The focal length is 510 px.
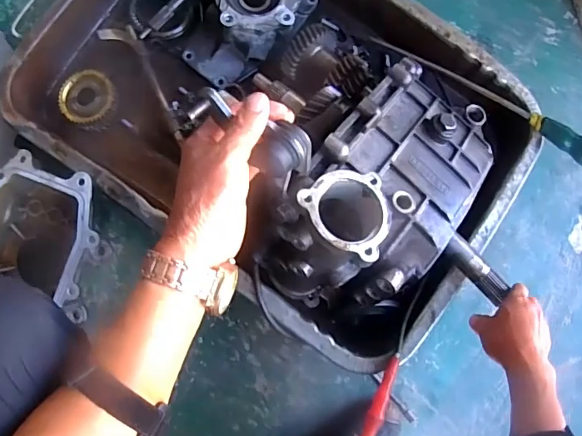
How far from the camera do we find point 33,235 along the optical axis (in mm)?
641

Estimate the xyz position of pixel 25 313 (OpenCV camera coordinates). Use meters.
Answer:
(-0.176, 0.061, 0.304)

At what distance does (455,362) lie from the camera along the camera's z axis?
2.258 ft

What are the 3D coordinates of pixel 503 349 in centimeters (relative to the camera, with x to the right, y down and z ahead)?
(21.7, 12.1, 46.9)

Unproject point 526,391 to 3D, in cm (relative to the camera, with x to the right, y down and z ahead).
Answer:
(21.8, 14.3, 40.6)

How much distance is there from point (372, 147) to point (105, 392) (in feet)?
1.134

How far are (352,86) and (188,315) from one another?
0.393 meters

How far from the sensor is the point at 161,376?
0.321 meters

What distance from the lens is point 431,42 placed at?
2.105 feet

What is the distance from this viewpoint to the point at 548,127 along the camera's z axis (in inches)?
23.45

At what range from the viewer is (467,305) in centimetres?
70.6

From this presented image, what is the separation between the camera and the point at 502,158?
0.651 metres

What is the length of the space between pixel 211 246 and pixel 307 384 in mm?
395

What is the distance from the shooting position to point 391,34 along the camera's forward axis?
0.672 meters

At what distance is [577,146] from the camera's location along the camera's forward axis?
567 mm
